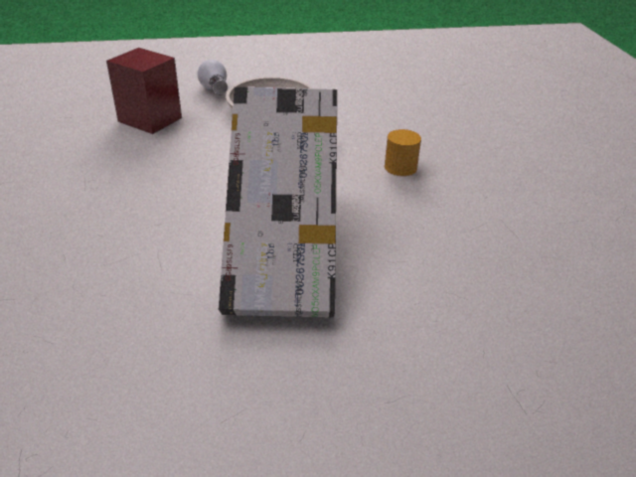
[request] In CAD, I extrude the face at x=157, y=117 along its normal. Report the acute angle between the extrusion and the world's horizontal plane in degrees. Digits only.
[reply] 0
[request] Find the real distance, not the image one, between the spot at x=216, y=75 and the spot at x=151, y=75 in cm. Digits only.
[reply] 10.1
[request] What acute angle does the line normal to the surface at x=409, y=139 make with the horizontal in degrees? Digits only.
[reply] 89
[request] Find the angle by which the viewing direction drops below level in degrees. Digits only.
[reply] 37
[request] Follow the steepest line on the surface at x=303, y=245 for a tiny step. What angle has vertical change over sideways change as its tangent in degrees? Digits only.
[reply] 34
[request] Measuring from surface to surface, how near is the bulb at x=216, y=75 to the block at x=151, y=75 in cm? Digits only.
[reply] 4.7
